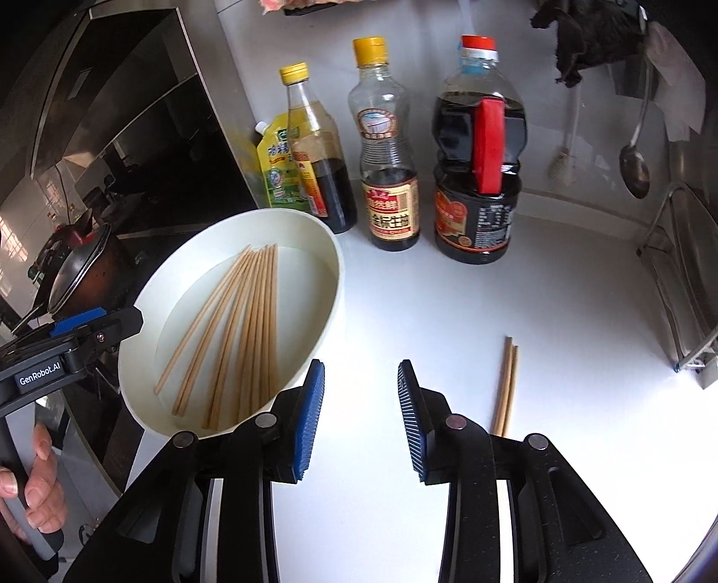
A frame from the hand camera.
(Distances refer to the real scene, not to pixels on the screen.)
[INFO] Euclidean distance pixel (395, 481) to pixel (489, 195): 28.1cm
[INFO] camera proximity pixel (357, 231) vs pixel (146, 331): pixel (146, 331)
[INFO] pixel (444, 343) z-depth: 26.8cm
